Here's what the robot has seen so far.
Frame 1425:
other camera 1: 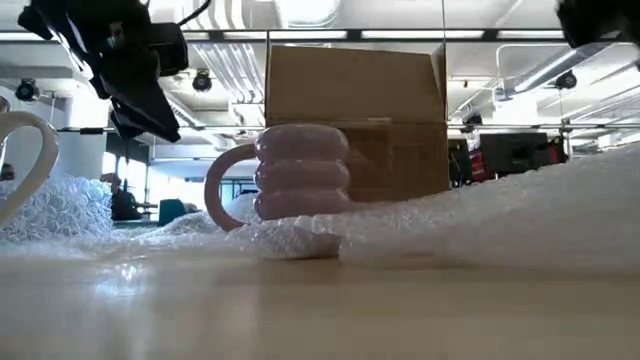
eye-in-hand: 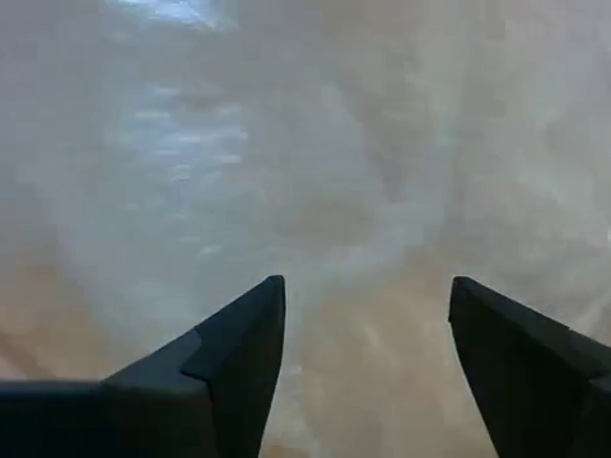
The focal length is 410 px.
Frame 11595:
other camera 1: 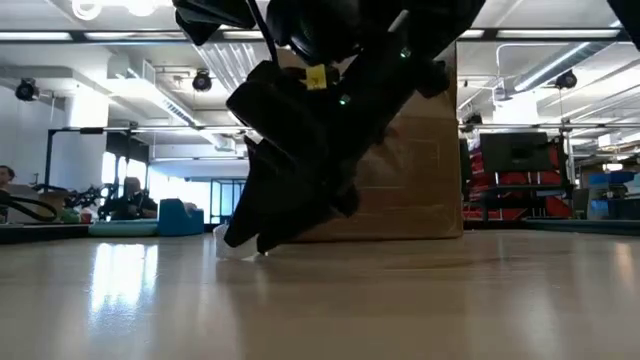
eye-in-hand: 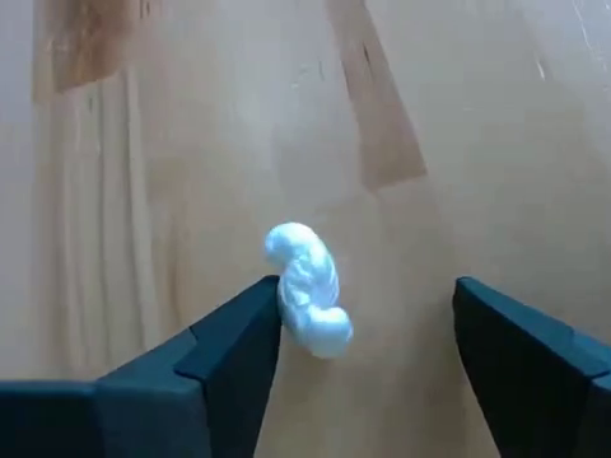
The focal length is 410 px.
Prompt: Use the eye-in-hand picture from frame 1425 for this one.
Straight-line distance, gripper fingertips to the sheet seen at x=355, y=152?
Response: 3.5 in

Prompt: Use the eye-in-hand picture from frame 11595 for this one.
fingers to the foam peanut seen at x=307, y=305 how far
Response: 0.8 in

